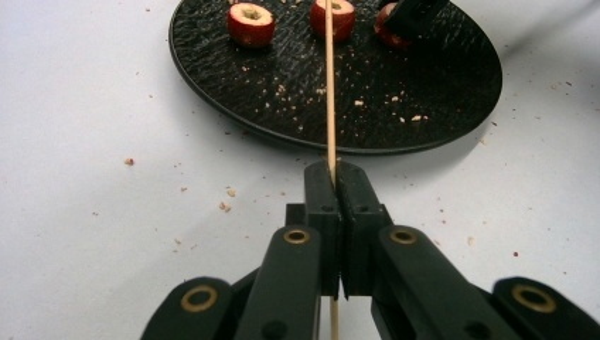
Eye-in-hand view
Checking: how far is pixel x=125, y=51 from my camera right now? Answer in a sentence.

It's roughly 0.200 m from the lens.

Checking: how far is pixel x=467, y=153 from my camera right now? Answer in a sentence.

It's roughly 0.176 m from the lens.

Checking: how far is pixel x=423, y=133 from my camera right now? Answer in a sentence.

It's roughly 0.153 m from the lens.

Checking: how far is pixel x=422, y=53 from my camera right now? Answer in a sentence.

It's roughly 0.212 m from the lens.

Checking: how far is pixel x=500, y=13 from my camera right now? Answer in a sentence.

It's roughly 0.283 m from the lens.

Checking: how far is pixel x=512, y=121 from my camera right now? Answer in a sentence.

It's roughly 0.197 m from the lens.

